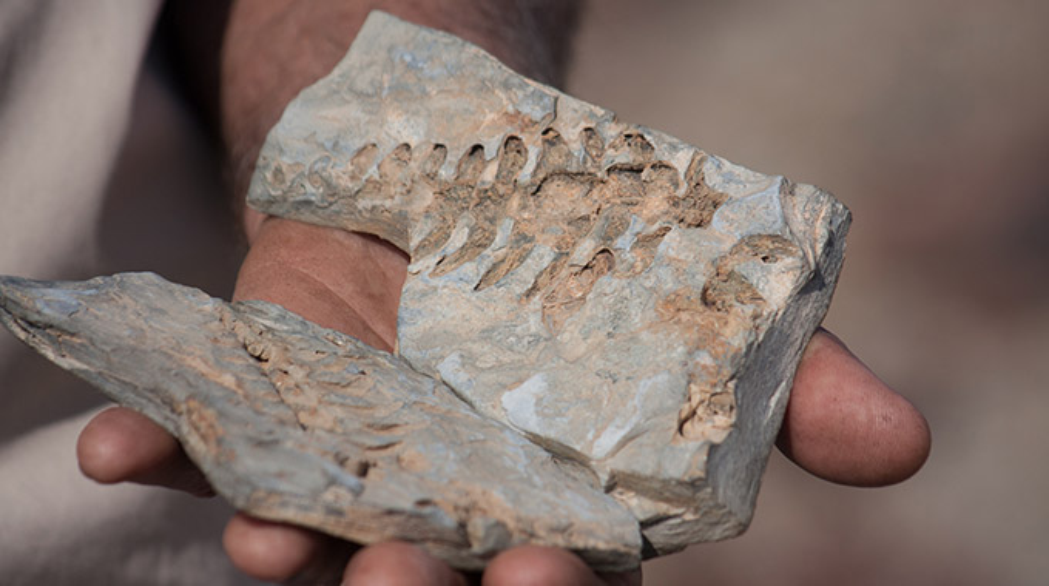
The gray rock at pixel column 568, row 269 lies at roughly 27 centimetres from the camera.
